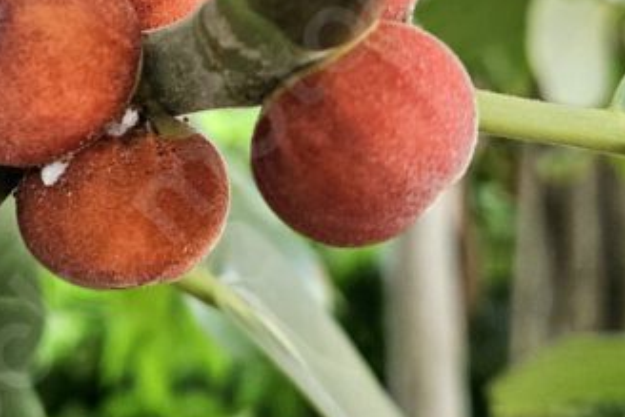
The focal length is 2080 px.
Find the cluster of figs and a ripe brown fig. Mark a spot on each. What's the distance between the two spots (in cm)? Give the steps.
Cluster of figs: pixel (33, 16), depth ≈ 15.8 cm
Ripe brown fig: pixel (366, 138), depth ≈ 15.5 cm
Offset across the image ≈ 2.7 cm
Depth offset = 15.8 - 15.5 = 0.3 cm
Straight-line distance = √(offset across the image² + depth offset²) = √(2.7² + 0.3²) = 2.7 cm
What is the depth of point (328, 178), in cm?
15.6
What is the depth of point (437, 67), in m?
0.158
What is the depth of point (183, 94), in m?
0.161
